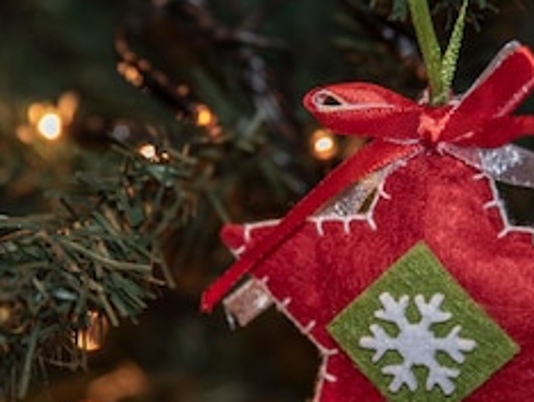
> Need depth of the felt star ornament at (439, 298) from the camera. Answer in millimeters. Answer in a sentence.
In this image, the depth of the felt star ornament at (439, 298) is roughly 413 mm.
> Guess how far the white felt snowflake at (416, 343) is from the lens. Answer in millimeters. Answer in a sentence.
Measured from the camera, the white felt snowflake at (416, 343) is 415 mm away.
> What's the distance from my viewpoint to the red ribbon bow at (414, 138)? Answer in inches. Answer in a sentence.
From the viewpoint of this photo, the red ribbon bow at (414, 138) is 16.5 in away.
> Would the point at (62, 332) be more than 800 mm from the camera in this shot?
no
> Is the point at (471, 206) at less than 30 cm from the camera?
no
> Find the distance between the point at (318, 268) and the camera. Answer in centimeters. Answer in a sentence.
In this image, the depth of the point at (318, 268) is roughly 41.9 cm.
